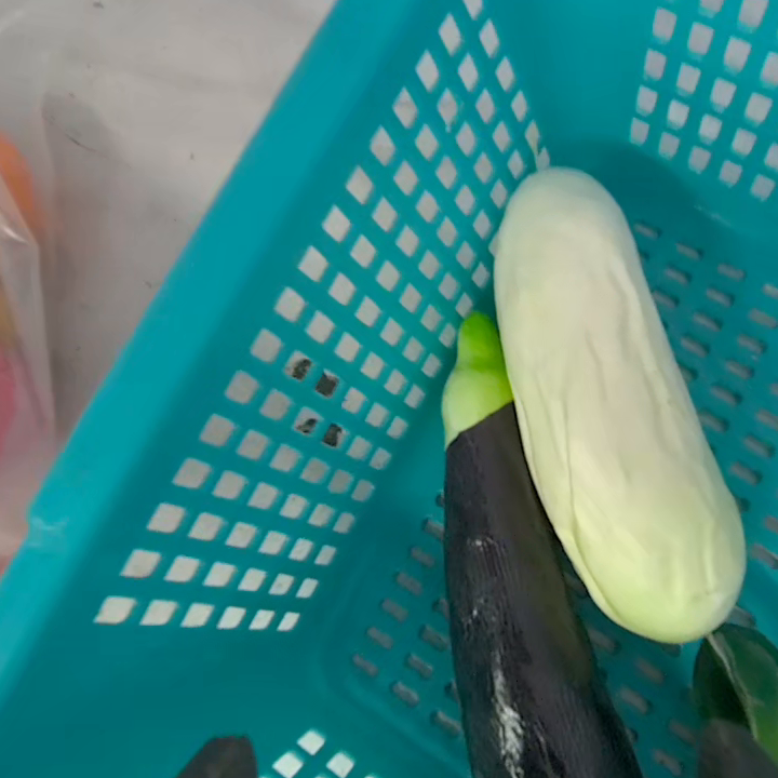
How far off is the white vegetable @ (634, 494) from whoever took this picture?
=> Roughly 184 millimetres.
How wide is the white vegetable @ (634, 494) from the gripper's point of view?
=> Roughly 46 millimetres.
